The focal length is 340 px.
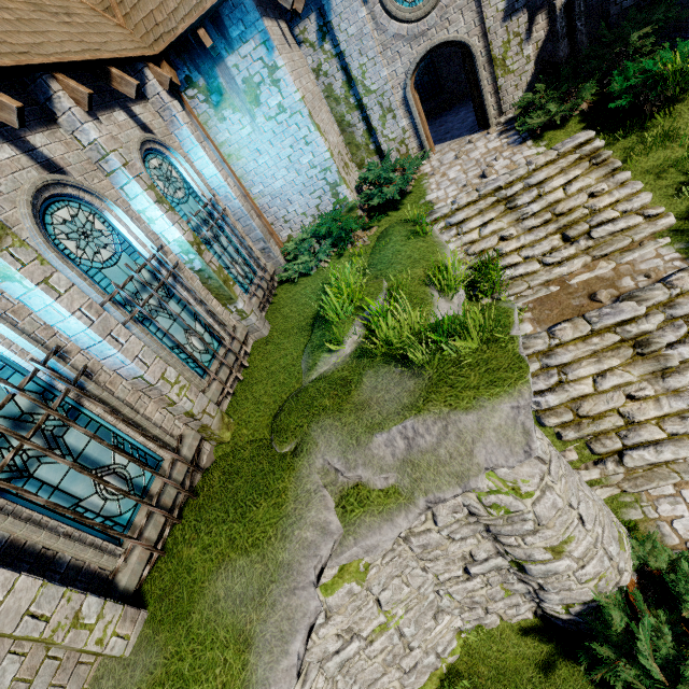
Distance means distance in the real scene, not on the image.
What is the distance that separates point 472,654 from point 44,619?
19.9 feet

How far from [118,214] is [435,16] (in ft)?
33.2

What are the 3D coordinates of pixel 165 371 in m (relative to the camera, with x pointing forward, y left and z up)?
(5.57, 2.90, -0.44)

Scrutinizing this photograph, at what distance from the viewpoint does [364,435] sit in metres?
4.68

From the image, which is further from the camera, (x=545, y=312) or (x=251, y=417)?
(x=545, y=312)

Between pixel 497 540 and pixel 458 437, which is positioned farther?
pixel 497 540

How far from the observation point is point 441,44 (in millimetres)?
10133

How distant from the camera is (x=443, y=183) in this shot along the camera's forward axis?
10555 millimetres

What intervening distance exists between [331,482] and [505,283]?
6.62 m

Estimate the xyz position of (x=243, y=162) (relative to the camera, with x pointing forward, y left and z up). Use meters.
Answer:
(9.86, 2.88, 5.22)

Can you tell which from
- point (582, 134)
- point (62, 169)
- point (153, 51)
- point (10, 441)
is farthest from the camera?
point (582, 134)

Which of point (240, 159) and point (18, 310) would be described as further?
point (240, 159)

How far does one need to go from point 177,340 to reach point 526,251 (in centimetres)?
819

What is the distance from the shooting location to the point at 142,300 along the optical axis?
245 inches

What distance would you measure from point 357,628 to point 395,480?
2.28m

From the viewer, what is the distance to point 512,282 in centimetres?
852

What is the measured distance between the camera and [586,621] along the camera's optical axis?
506 cm

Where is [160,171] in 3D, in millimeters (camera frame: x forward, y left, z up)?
(7754, 4131, 3889)

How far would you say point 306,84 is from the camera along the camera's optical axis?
9.61 meters

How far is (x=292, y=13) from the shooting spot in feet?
31.0

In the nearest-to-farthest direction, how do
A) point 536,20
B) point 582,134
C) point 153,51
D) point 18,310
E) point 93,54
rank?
point 18,310, point 93,54, point 153,51, point 582,134, point 536,20

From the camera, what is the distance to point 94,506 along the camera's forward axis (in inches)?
179

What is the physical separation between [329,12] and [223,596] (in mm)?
13593
